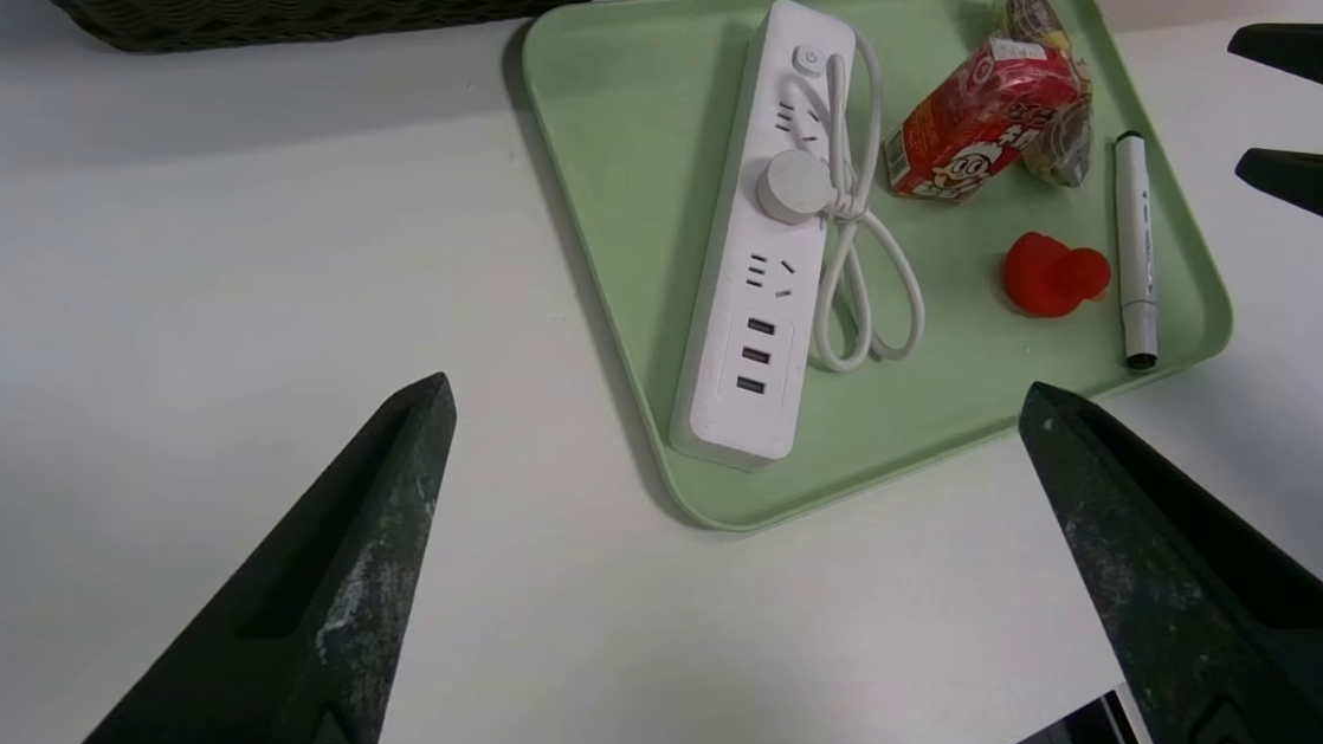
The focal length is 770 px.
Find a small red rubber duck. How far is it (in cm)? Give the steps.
Location: (1054, 276)
Edge pixels: (1004, 264), (1103, 294)
Apparent span = sqrt((1103 - 1004)^2 + (294 - 264)^2) = 103 px
Actual span ≈ 5.1 cm
Depth = focal length * actual span / apparent span = 770 * 5.1 / 103 = 38.1 cm
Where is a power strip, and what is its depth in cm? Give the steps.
Location: (760, 279)
Edge pixels: (714, 223), (824, 246)
Apparent span = sqrt((824 - 714)^2 + (246 - 223)^2) = 112 px
Actual span ≈ 5.2 cm
Depth = focal length * actual span / apparent span = 770 * 5.2 / 112 = 35.8 cm
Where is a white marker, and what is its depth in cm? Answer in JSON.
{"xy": [1134, 208], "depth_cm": 44.9}
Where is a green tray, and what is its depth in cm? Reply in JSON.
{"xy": [634, 63], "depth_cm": 38.4}
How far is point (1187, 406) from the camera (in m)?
0.446
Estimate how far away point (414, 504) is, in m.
0.104
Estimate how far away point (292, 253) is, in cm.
31.9
